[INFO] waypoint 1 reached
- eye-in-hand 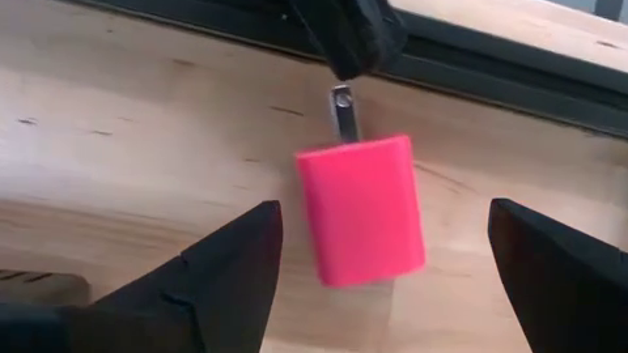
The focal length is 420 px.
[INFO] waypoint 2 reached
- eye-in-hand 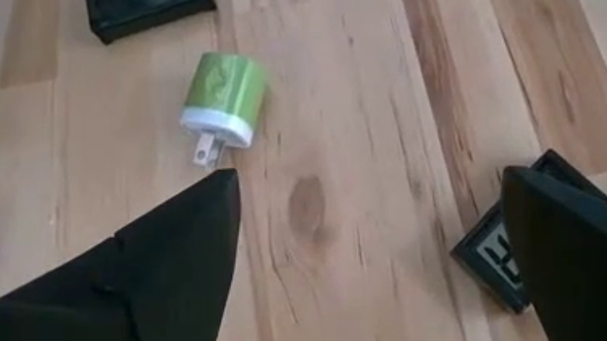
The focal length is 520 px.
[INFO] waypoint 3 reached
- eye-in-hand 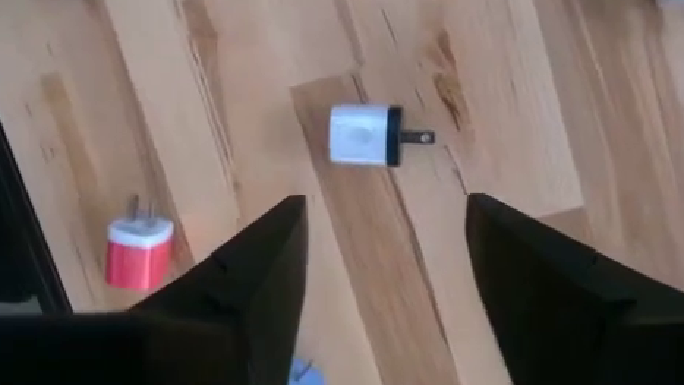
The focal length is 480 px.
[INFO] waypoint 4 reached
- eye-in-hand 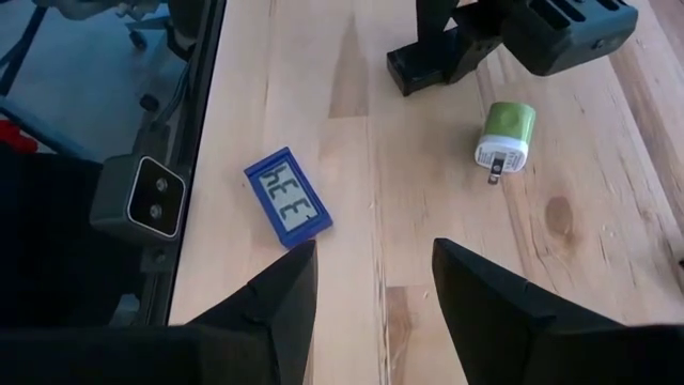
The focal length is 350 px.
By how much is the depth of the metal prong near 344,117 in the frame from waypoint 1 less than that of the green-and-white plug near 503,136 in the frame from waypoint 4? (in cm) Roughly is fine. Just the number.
7
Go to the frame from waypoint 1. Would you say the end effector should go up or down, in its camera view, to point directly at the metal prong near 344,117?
up
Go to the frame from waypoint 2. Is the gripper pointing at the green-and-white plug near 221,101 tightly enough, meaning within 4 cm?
no
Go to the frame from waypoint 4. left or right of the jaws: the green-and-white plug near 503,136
right
